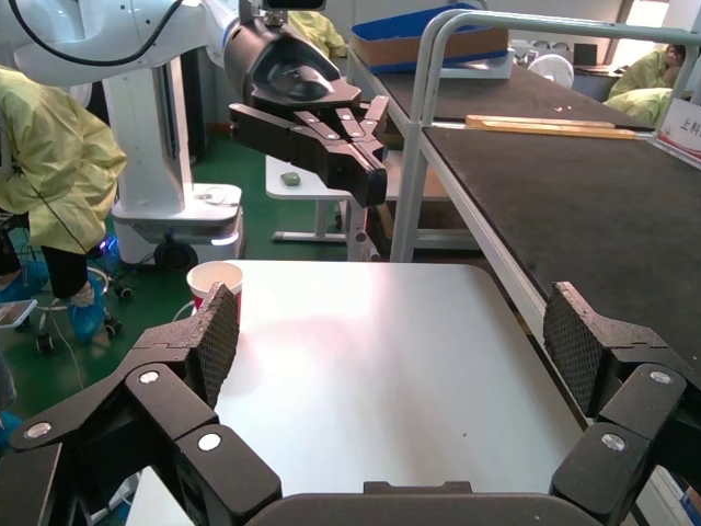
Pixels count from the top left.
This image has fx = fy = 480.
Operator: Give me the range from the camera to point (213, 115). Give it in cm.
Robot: 340.4cm
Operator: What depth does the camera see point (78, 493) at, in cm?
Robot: 8.7cm
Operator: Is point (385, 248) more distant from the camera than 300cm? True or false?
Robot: false
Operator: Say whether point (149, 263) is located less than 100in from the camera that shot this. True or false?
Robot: true
